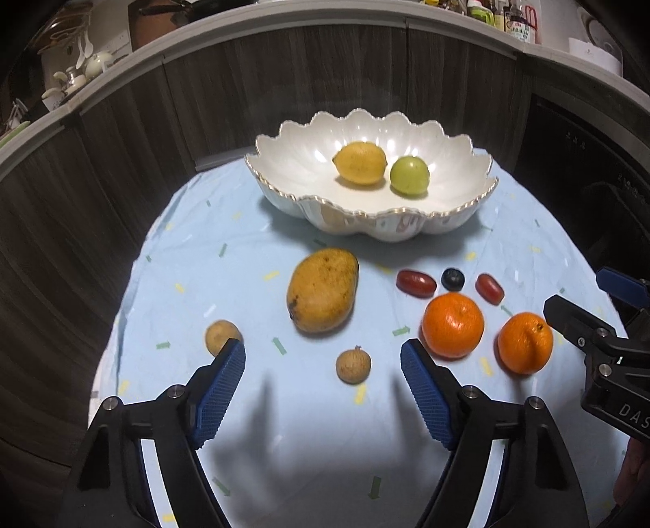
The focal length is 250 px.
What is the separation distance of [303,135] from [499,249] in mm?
300

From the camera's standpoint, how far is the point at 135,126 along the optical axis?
454mm

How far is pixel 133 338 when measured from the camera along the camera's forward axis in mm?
177

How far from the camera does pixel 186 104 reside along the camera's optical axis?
17.90 inches

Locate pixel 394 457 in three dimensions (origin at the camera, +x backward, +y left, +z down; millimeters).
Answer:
(-117, -44, 109)

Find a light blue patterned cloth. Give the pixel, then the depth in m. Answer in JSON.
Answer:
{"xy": [305, 446], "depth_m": 0.127}

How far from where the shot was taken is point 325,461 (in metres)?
0.120

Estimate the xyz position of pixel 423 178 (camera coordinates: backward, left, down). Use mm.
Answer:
(-254, -116, -112)

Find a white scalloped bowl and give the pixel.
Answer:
(284, 190)

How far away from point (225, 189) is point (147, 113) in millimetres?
464

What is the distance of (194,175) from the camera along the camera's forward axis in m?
0.620

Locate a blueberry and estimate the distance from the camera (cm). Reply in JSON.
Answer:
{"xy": [452, 278], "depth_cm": 19.2}

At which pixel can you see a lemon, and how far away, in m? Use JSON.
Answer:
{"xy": [360, 162], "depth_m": 0.261}

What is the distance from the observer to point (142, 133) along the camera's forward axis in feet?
1.569

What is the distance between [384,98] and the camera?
0.495 metres

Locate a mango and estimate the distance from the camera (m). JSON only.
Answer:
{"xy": [322, 289], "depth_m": 0.165}

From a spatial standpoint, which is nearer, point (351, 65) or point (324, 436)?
point (324, 436)

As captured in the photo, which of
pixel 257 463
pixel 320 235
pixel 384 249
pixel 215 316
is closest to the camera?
pixel 257 463

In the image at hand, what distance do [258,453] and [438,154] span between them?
394mm

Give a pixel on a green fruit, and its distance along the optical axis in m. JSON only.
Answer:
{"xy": [409, 176], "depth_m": 0.254}

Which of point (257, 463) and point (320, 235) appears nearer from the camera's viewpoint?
point (257, 463)

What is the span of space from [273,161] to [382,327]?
23.4cm

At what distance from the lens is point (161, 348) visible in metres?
0.173
